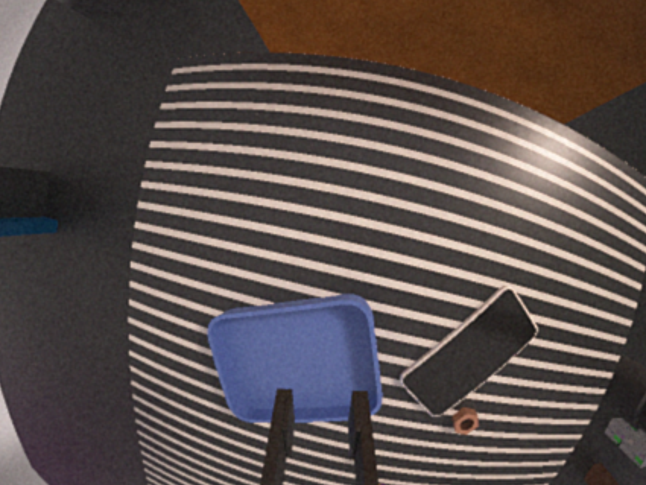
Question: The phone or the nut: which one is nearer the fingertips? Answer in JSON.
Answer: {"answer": "phone"}

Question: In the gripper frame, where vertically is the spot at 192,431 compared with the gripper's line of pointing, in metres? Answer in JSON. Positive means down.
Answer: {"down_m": 0.245}

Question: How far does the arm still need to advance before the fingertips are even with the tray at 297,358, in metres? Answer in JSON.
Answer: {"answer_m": 0.152}

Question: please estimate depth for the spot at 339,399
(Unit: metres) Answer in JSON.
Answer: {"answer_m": 0.280}

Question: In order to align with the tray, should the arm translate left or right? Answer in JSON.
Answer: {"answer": "left"}

